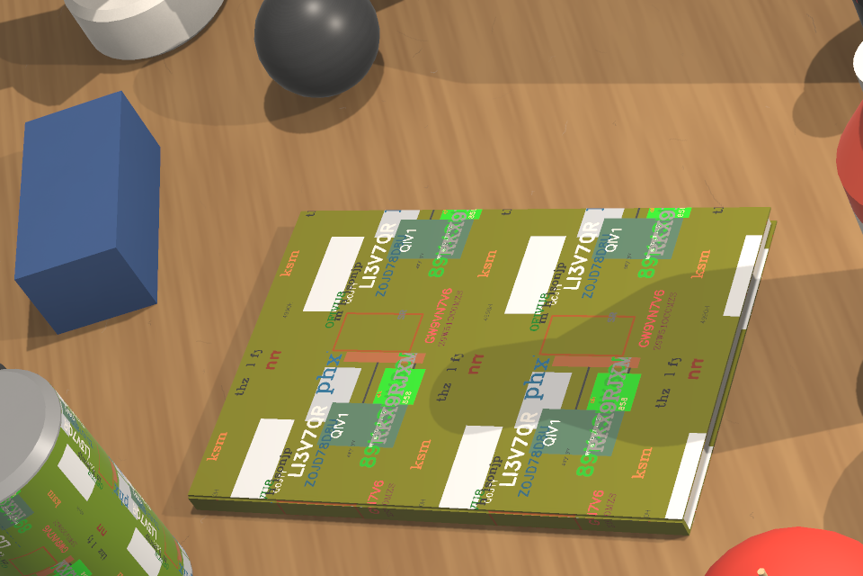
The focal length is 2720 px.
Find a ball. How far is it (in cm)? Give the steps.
Position in the image: (316, 43)
Edge pixels: (256, 49), (378, 49)
Span in pixels = 378 - 256 = 122 px
Real span ~ 5.4 cm
Depth = focal length * real span / span in pixels = 2720 * 5.4 / 122 = 120.4 cm
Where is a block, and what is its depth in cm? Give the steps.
Position in the image: (89, 213)
Edge pixels: (85, 325), (90, 100)
Span in pixels = sqrt((90 - 85)**2 + (325 - 100)**2) = 225 px
Real span ~ 10.7 cm
Depth = focal length * real span / span in pixels = 2720 * 10.7 / 225 = 129.4 cm
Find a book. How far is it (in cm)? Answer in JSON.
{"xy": [491, 367], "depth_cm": 109.1}
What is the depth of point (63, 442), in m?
1.007
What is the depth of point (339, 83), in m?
1.216
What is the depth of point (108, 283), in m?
1.190
